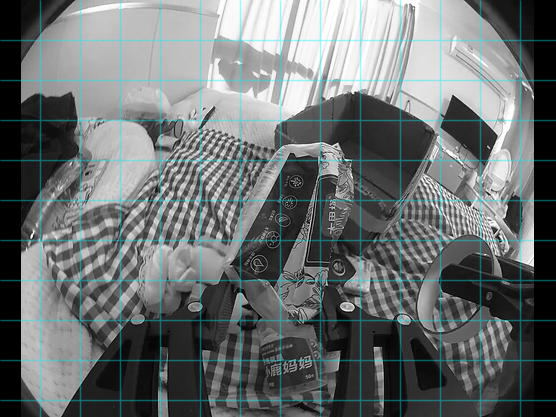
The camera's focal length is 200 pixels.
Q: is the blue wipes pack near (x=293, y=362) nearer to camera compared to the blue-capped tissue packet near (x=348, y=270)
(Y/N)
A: Y
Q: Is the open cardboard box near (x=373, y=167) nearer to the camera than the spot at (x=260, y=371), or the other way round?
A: the spot at (x=260, y=371)
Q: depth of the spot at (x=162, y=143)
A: about 43.8 centimetres
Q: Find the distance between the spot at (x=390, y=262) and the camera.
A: about 27.7 centimetres
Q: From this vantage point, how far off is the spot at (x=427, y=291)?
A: about 13.1 centimetres
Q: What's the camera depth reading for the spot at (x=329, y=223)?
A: about 9.4 centimetres
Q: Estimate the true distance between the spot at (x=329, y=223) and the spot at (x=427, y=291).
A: about 13.9 centimetres
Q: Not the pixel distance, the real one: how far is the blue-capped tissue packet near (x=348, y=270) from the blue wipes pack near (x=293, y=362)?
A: about 15.1 centimetres
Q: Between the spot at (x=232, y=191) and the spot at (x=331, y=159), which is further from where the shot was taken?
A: the spot at (x=232, y=191)
